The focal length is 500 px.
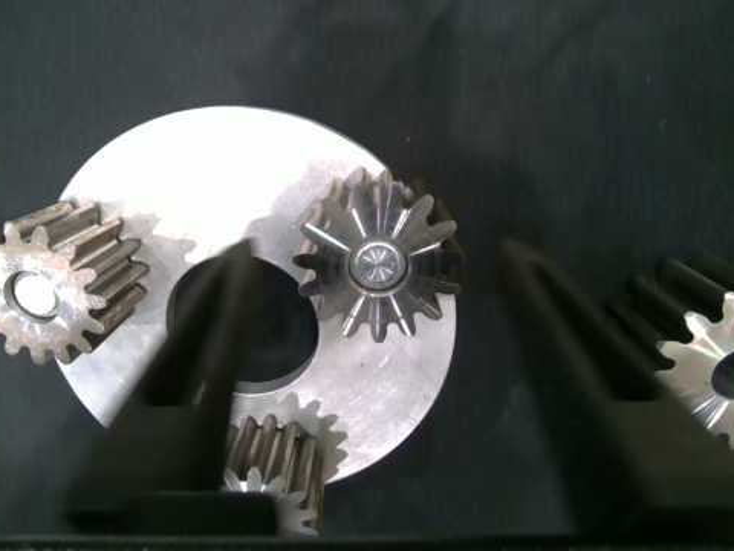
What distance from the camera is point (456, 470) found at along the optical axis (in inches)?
7.32

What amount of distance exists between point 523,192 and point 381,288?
0.198 ft

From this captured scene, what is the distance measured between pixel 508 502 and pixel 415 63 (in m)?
0.159

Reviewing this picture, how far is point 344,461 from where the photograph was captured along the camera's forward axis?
176 mm

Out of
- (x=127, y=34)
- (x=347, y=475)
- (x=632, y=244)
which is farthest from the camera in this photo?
(x=347, y=475)

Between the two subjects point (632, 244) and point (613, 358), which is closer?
point (613, 358)

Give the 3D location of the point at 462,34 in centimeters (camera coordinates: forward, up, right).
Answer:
(13.5, 6.5, 2.5)

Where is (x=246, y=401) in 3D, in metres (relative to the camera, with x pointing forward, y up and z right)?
(0.168, -0.043, -0.041)

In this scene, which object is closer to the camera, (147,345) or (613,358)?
(613,358)

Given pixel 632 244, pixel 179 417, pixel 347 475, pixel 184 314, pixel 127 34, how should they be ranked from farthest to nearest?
pixel 347 475, pixel 632 244, pixel 127 34, pixel 184 314, pixel 179 417

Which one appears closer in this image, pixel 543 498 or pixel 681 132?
pixel 681 132

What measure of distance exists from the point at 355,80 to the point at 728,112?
10.2 centimetres

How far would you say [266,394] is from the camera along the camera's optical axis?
0.167 meters

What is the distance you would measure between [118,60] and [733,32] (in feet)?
0.544

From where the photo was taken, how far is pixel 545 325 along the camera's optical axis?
0.097 metres

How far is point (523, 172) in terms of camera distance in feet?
0.483

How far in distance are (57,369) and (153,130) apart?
0.326 ft

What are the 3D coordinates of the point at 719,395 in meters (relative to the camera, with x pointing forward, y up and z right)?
(0.137, -0.032, 0.092)

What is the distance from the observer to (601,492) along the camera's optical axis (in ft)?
0.253

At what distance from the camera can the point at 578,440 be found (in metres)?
0.084

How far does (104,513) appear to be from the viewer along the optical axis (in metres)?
0.061

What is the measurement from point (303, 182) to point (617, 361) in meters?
0.086

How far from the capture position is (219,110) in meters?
0.134
